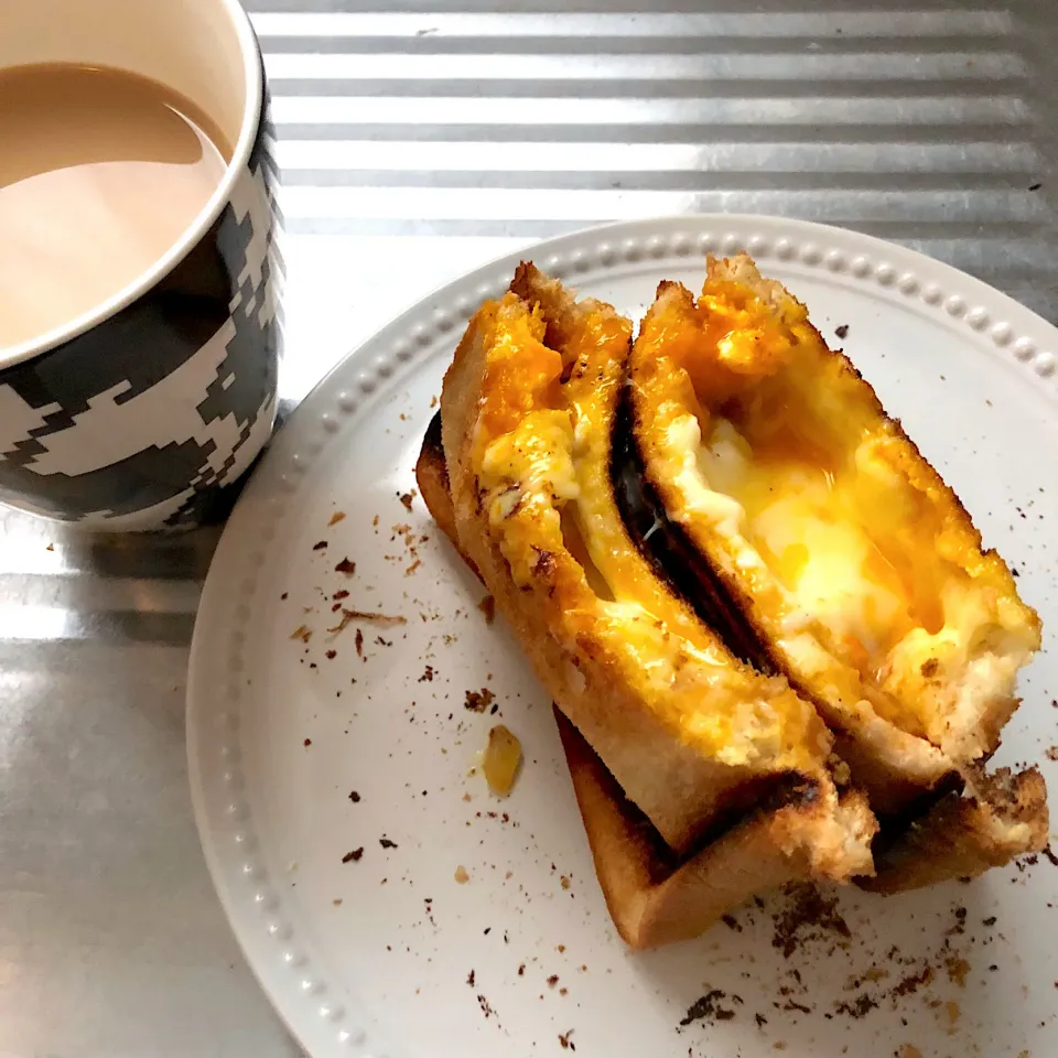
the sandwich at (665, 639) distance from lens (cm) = 28
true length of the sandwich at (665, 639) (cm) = 12
